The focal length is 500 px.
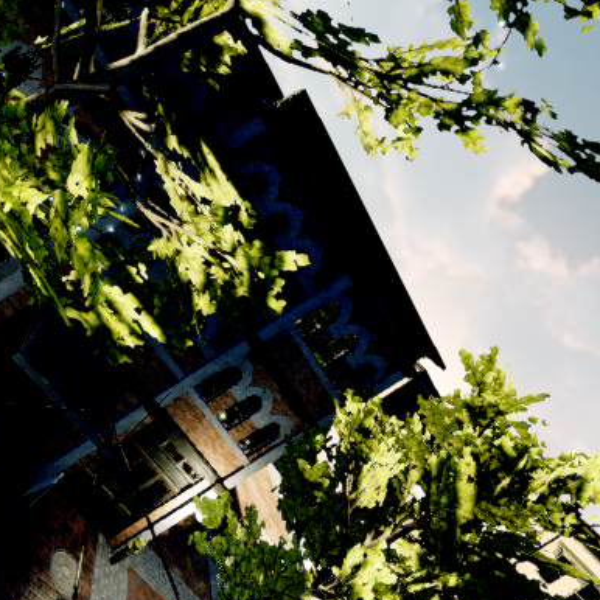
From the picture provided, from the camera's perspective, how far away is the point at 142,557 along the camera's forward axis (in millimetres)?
13627

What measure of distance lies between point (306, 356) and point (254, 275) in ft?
18.9

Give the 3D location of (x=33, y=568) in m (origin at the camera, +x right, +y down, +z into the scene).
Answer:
(-5.37, 5.39, 9.55)

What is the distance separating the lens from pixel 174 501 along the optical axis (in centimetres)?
1252

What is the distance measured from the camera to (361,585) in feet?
26.6

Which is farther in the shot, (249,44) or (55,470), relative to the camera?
(55,470)

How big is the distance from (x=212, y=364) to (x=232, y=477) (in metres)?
3.26

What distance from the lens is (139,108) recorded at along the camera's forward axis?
1002 centimetres

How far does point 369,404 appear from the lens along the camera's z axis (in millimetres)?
8894

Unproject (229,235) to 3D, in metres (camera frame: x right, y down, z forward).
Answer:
(-1.20, -1.06, 8.14)

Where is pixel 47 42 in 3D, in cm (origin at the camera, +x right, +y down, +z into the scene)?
(-371, -377, 694)

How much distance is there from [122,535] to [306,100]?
37.2 ft

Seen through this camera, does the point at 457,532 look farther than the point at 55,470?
No

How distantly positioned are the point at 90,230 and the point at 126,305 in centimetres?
539

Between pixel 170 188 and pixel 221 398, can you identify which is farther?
pixel 221 398

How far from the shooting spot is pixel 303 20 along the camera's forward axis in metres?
5.33

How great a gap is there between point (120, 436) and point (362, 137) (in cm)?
859

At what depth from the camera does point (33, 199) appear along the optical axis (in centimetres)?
368

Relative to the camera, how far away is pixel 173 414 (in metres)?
11.7

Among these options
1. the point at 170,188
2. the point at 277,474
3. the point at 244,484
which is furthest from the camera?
the point at 277,474

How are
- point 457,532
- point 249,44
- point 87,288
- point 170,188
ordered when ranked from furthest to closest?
point 249,44, point 457,532, point 170,188, point 87,288

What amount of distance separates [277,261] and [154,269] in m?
4.56

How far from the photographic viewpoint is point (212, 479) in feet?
41.1
